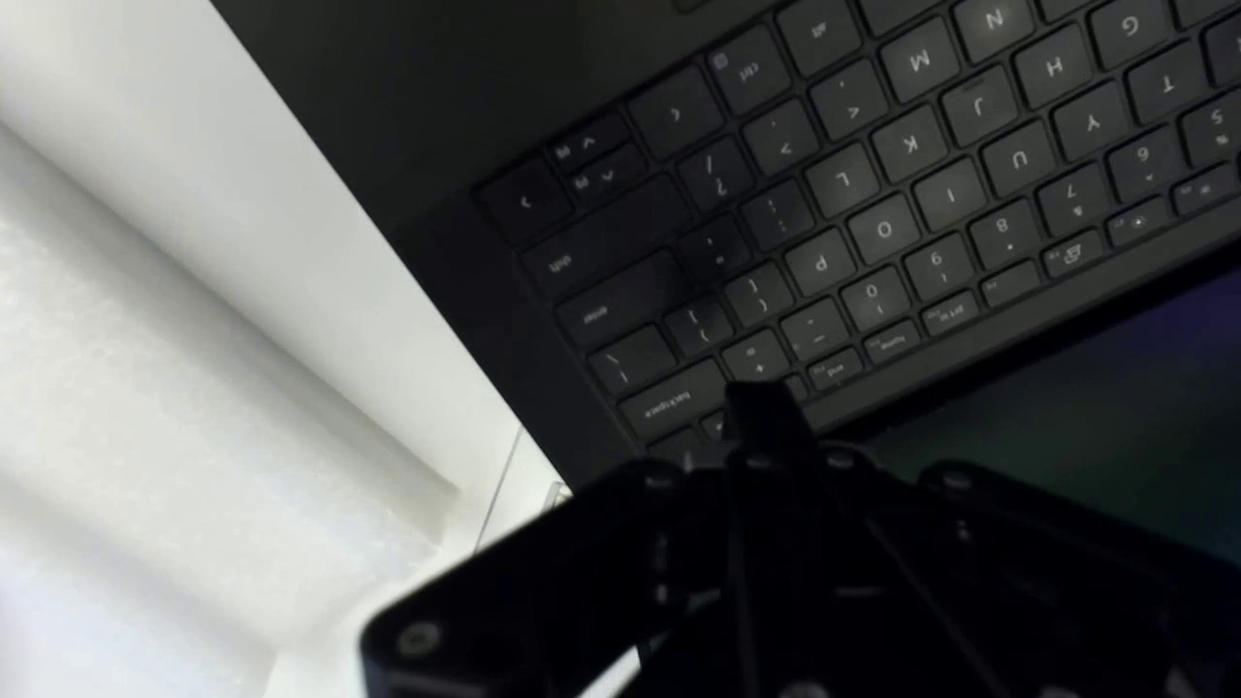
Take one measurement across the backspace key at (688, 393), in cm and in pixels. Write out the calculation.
Actual size: about 3.1 cm
Endpoints: (630, 424), (722, 377)
Apparent size = sqrt((722 - 630)^2 + (424 - 377)^2) = 103 px
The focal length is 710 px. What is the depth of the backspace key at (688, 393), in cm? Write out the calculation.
Depth = focal length * actual size / apparent size = 710 * 3.1 / 103 = 21.4 cm
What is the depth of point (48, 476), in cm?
21.7
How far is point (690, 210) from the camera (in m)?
0.186
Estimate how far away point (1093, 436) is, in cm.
22.2
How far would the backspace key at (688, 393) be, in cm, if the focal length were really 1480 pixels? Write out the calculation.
Depth = focal length * actual size / apparent size = 1480 * 3.1 / 103 = 44.5 cm
